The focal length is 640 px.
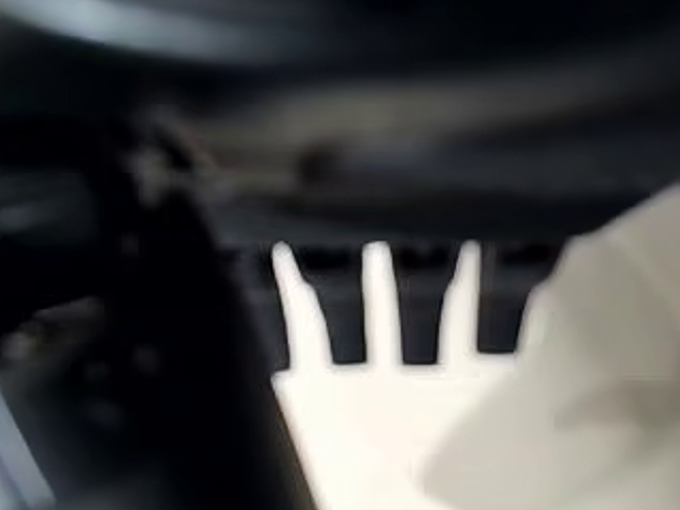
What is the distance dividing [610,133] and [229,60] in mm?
33

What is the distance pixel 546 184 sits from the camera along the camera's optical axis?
0.065m

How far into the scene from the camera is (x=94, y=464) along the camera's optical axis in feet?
0.202

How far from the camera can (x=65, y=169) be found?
62 millimetres

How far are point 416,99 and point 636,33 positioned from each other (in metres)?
0.017

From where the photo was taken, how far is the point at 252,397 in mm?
74

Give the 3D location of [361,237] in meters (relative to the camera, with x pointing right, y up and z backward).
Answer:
(0.003, 0.002, -0.084)

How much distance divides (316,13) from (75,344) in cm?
3.6

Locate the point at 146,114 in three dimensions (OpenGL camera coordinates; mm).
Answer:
(-16, 11, -59)

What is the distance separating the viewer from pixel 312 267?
143 millimetres

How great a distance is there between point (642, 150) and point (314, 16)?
0.104 ft

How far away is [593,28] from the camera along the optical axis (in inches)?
1.97

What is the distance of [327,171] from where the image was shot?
0.065m

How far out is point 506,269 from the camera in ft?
0.424

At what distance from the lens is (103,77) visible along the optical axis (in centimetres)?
5.5

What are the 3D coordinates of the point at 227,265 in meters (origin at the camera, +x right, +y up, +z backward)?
(-0.013, -0.002, -0.078)
